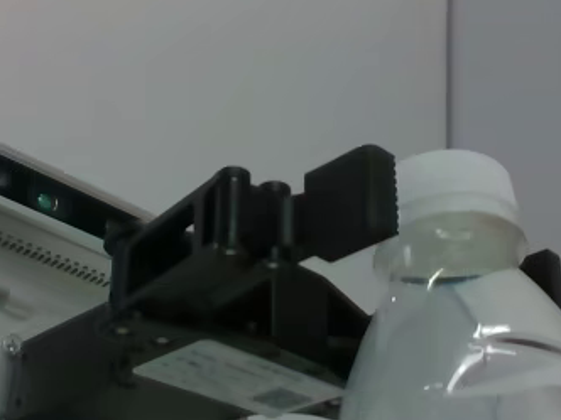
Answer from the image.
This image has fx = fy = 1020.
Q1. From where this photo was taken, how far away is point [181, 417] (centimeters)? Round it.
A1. Looks like 27 centimeters.

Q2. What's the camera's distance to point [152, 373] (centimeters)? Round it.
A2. Depth: 24 centimeters.

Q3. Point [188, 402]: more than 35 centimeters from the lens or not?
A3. no

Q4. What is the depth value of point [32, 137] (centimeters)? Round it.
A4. I'd estimate 77 centimeters.

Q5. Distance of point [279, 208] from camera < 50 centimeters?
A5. yes

